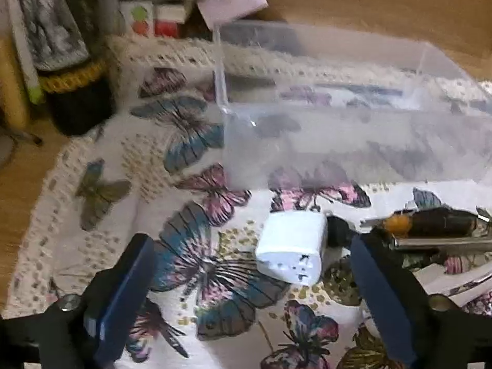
the white charger width across: 35 millimeters
